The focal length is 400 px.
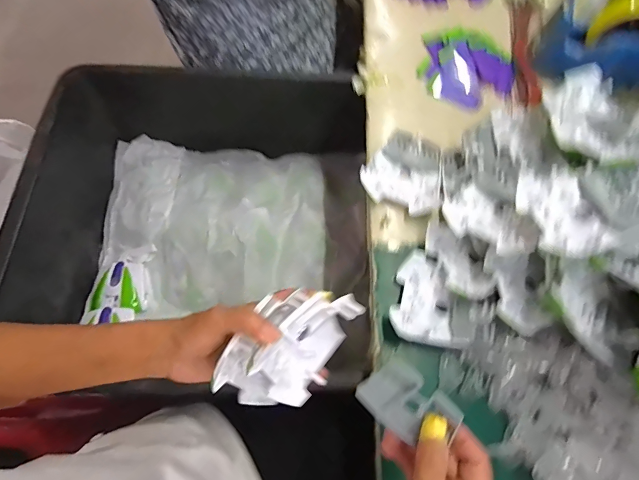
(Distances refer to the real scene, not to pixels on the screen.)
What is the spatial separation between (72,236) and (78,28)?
1332 mm

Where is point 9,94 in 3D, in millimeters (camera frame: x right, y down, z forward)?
(-1166, -547, 1534)

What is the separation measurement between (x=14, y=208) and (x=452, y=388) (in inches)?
23.35

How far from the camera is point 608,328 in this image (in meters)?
0.396

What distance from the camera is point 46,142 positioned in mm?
577

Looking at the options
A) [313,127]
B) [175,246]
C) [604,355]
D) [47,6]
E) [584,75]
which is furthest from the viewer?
[47,6]

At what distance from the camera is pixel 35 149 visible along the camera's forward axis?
0.573 metres

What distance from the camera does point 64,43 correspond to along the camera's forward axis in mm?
1569

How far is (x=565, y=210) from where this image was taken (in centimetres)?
39.1

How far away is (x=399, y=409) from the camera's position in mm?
306

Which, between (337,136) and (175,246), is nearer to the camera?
(175,246)

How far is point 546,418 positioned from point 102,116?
81.3cm

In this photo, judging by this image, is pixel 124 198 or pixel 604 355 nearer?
pixel 604 355

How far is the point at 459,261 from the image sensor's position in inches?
18.31

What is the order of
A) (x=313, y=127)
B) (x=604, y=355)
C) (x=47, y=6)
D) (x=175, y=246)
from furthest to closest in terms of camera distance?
(x=47, y=6), (x=313, y=127), (x=175, y=246), (x=604, y=355)

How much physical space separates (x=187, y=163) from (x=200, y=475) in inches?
21.70

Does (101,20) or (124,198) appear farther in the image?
(101,20)

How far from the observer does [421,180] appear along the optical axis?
0.513 metres

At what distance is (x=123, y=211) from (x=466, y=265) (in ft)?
1.929

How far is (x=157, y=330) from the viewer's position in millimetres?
335

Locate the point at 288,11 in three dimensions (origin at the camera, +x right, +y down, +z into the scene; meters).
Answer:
(-0.062, -0.463, 0.807)

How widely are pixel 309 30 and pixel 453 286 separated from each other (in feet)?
2.112

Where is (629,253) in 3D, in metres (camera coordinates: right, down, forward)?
(0.288, 0.012, 0.359)
